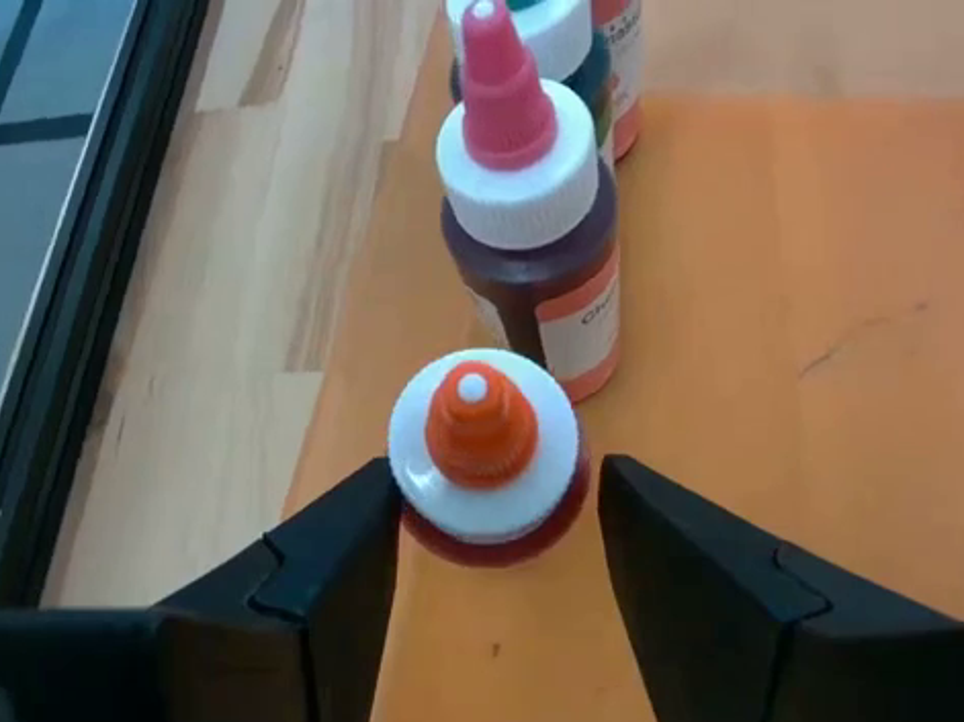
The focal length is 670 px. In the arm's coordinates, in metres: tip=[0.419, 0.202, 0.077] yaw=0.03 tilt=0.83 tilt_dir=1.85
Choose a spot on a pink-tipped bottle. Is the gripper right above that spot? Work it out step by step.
Pink-tipped bottle: at (529, 215)
Spot straight below the gripper: (505, 490)
Gap right in the picture ≈ 0.008 m
Gap up in the picture ≈ 0.048 m
Picture right, in the arm's axes = (cos(yaw), sin(yaw)) = (cos(0.03), sin(0.03)) = (1.000, 0.030)
Picture up, in the arm's axes = (-sin(yaw), cos(yaw)) = (-0.030, 1.000)
Move = gap right × picture right + gap up × picture up = 0.008 × (1.000, 0.030) + 0.048 × (-0.030, 1.000) = (0.007, 0.048) m
Goal = tip + move = (0.419, 0.202) + (0.007, 0.048) = (0.426, 0.250) m
Length of the move = √(0.007² + 0.048²) = 0.049 m
Lined up (within 0.02 m)? 0.049 ≥ 0.02, so no
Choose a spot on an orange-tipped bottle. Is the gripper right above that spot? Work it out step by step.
Orange-tipped bottle: at (488, 446)
Spot straight below the gripper: (505, 490)
Gap right in the picture ≈ 0.003 m
Gap up in the picture ≈ -0.002 m
Picture right, in the arm's axes = (cos(yaw), sin(yaw)) = (cos(0.03), sin(0.03)) = (1.000, 0.030)
Picture up, in the arm's axes = (-sin(yaw), cos(yaw)) = (-0.030, 1.000)
Move = gap right × picture right + gap up × picture up = 0.003 × (1.000, 0.030) + (-0.002) × (-0.030, 1.000) = (0.003, -0.002) m
Goal = tip + move = (0.419, 0.202) + (0.003, -0.002) = (0.422, 0.200) m
Length of the move = √(0.003² + (-0.002)²) = 0.004 m
Lined up (within 0.02 m)? 0.004 < 0.02, so yes
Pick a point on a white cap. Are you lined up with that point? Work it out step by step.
White cap: at (477, 514)
Spot straight below the gripper: (505, 490)
Gap right in the picture ≈ 0.001 m
Gap up in the picture ≈ -0.009 m
Picture right, in the arm's axes = (cos(yaw), sin(yaw)) = (cos(0.03), sin(0.03)) = (1.000, 0.030)
Picture up, in the arm's axes = (-sin(yaw), cos(yaw)) = (-0.030, 1.000)
Move = gap right × picture right + gap up × picture up = 0.001 × (1.000, 0.030) + (-0.009) × (-0.030, 1.000) = (0.001, -0.009) m
Goal = tip + move = (0.419, 0.202) + (0.001, -0.009) = (0.420, 0.193) m
Length of the move = √(0.001² + (-0.009)²) = 0.009 m
Lined up (within 0.02 m)? 0.009 < 0.02, so yes
